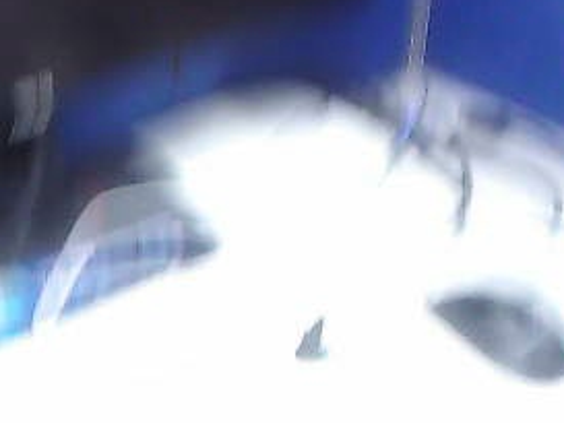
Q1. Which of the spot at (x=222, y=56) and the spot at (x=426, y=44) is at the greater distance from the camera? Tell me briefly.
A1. I think the spot at (x=426, y=44).

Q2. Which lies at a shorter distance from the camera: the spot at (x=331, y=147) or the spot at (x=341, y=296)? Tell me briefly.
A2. It's the spot at (x=341, y=296).

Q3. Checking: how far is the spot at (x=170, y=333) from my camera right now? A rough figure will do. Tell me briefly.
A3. It's roughly 62 cm from the lens.

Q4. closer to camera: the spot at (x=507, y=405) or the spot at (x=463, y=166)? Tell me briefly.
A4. The spot at (x=507, y=405) is nearer.

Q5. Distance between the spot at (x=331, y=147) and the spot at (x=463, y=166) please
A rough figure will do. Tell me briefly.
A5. About 14 cm.

